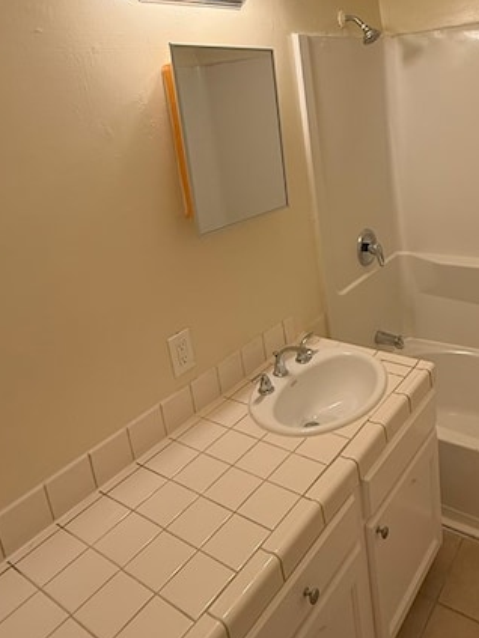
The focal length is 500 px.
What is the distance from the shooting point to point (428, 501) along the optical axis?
160cm

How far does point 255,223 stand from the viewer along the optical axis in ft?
5.15

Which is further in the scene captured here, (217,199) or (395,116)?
(395,116)

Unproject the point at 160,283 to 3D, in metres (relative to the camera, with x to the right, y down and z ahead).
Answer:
(-0.19, -0.11, 1.35)

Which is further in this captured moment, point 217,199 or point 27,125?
point 217,199

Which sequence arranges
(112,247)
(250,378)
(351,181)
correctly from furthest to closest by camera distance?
1. (351,181)
2. (250,378)
3. (112,247)

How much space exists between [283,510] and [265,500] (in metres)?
0.05

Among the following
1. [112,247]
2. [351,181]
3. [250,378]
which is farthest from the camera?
[351,181]

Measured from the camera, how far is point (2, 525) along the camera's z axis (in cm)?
119

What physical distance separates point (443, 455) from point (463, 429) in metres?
0.41

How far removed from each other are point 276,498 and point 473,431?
140cm

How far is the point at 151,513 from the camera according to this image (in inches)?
47.9

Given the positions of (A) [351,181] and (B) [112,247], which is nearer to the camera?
(B) [112,247]

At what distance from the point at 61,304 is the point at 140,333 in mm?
224

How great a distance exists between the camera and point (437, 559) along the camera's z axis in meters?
1.90

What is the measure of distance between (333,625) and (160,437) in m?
0.59

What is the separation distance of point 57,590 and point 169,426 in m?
0.43

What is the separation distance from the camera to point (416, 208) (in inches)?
88.0

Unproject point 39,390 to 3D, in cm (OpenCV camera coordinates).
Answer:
(-40, 13, 119)

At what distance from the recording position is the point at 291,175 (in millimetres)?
1649

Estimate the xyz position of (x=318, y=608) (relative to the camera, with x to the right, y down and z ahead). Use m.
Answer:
(0.18, 0.58, 1.17)

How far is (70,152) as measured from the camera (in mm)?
1112

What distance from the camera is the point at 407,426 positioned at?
137 cm
